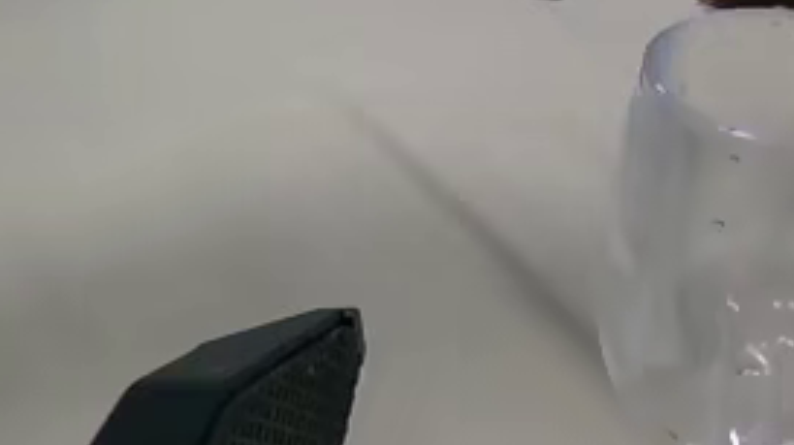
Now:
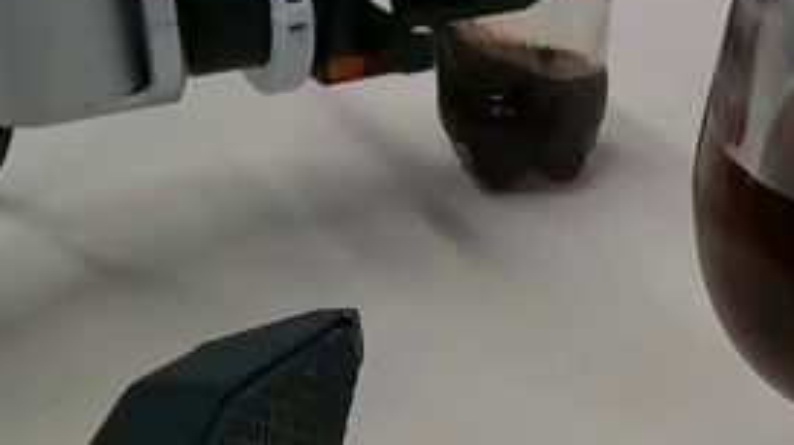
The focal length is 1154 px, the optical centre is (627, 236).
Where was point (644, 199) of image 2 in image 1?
[599, 201]
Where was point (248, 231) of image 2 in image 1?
[241, 228]
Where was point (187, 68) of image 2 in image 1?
moved
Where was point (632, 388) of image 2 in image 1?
[575, 385]
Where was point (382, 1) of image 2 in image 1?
moved
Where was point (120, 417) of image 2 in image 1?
on the gripper
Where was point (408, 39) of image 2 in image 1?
moved
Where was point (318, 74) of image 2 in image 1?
moved
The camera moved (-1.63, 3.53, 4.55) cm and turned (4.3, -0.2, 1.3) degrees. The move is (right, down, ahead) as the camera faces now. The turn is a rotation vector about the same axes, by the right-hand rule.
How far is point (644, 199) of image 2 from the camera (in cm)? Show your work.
In image 1: (599, 201)
Lens distortion: small
With the camera's turn undone = (599, 201) rotated by (-4.3, 0.2, -1.3) degrees = (603, 288)
Parallax in y = 288 - 199 = 89 px
Pixels from centre = 288 - 236 = 52 px
Depth = (focal length * move down - pixels from centre * move ahead) / parallax = (1154 * 3.53 - 52 * 4.55) / 89 = (4073.62 - 236.6) / 89 = 3837.02 / 89 = 43.1 cm
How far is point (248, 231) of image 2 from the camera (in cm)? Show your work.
In image 1: (241, 228)
Lens distortion: small
With the camera's turn undone = (241, 228) rotated by (-4.3, 0.2, -1.3) degrees = (245, 323)
Parallax in y = 323 - 231 = 92 px
Pixels from centre = 323 - 236 = 87 px
Depth = (focal length * move down - pixels from centre * move ahead) / parallax = (1154 * 3.53 - 87 * 4.55) / 92 = (4073.62 - 395.85) / 92 = 3677.77 / 92 = 40.0 cm
